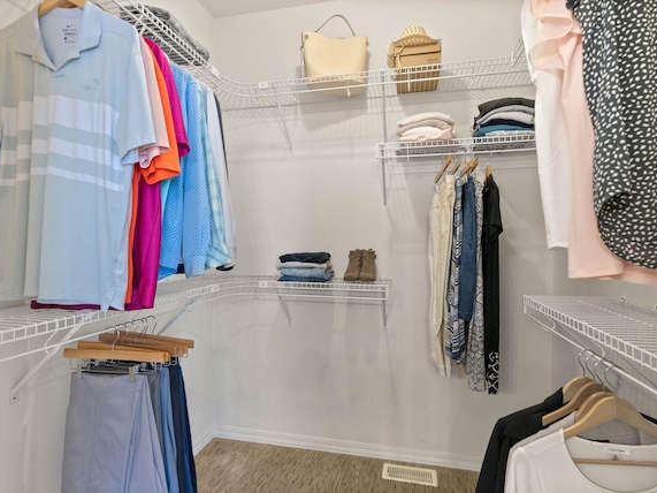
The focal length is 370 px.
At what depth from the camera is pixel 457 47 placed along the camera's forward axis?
2055 mm

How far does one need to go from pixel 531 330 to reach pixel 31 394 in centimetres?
223

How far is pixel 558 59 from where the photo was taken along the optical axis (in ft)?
2.88

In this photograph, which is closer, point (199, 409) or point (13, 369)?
point (13, 369)

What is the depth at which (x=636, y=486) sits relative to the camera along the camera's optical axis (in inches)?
33.2

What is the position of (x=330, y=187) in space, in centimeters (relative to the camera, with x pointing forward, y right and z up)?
(226, 2, 36)

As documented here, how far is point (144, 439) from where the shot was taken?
114 centimetres

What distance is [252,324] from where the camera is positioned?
240 cm

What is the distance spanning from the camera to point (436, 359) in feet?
5.87

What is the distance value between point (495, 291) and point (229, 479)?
168 cm

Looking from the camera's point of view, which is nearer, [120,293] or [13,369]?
[120,293]

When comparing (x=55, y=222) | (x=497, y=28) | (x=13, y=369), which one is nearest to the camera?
(x=55, y=222)

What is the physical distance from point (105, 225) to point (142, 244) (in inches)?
4.6

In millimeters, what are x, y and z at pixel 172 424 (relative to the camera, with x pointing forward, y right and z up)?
(1249, -519, -592)

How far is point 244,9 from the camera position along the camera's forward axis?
2348mm

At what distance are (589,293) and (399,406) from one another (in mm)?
1171

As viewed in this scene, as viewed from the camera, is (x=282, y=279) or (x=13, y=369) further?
(x=282, y=279)

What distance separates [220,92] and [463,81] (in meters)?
1.50

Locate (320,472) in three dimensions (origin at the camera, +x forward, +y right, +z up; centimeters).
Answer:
(201, -4, -123)

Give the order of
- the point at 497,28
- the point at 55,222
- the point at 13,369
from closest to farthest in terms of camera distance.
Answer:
the point at 55,222, the point at 13,369, the point at 497,28

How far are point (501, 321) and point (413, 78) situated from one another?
55.0 inches

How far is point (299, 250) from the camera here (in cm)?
231

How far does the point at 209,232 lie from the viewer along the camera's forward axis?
1.35 metres
